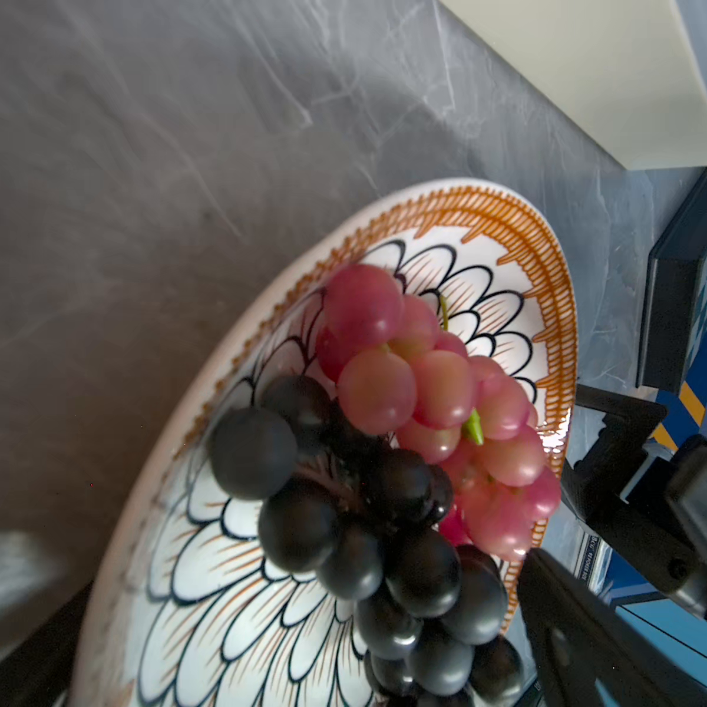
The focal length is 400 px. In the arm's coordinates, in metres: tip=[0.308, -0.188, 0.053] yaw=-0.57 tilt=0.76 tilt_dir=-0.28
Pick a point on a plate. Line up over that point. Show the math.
Plate: pixel (205, 627)
Where the gripper would land: (257, 499)
Gap right in the picture ≈ -0.025 m
Gap up in the picture ≈ -0.010 m
Picture right, in the arm's axes = (cos(yaw), sin(yaw)) = (cos(-0.57), sin(-0.57)) = (0.842, -0.540)
Picture up, in the arm's axes = (-sin(yaw), cos(yaw)) = (0.540, 0.842)
Move = gap right · picture right + gap up · picture up = -0.025 · (0.842, -0.540) + (-0.010) · (0.540, 0.842) = (-0.026, 0.005) m
Target = tip + move = (0.308, -0.188) + (-0.026, 0.005) = (0.282, -0.183) m
Length of the move = √((-0.026)² + 0.005²) = 0.026 m
Lined up already (within 0.02 m)? 0.026 ≥ 0.02, so no
